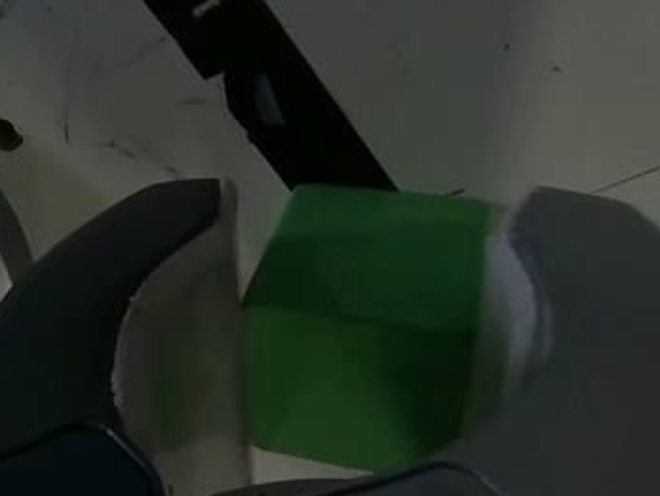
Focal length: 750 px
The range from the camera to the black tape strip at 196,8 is 14 centimetres.
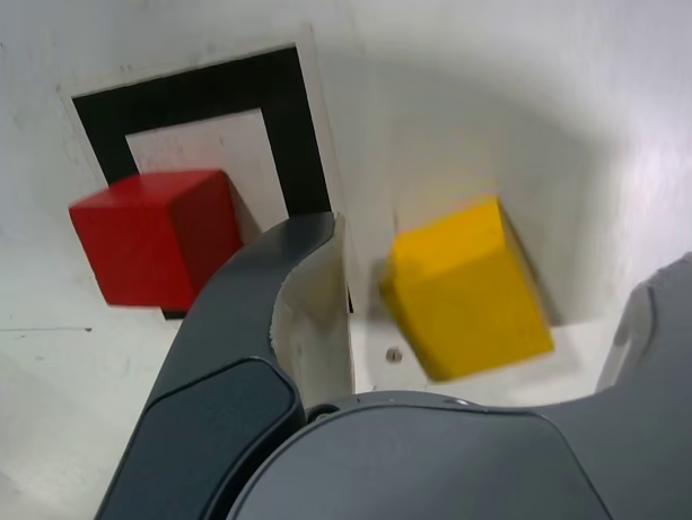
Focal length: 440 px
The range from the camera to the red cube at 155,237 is 14 centimetres.
